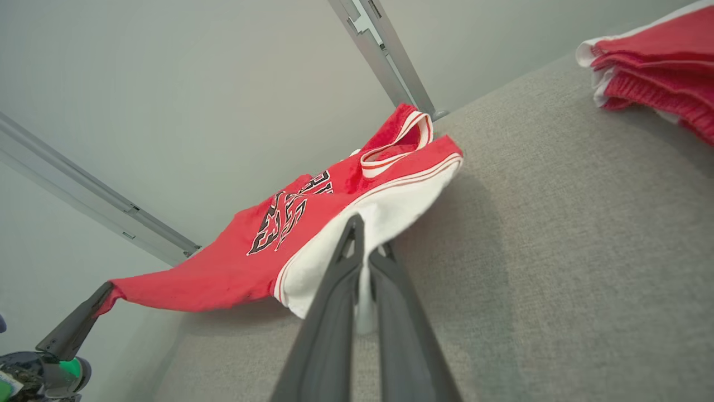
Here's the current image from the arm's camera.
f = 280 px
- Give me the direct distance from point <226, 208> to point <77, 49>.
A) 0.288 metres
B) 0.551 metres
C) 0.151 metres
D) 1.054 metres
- B)
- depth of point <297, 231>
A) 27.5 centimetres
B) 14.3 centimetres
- A)
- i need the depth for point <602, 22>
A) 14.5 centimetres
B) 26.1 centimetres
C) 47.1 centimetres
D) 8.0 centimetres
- C)
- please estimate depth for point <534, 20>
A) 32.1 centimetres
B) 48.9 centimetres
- B)
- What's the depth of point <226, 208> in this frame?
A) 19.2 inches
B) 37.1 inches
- B)
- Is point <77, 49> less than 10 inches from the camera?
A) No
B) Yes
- A)
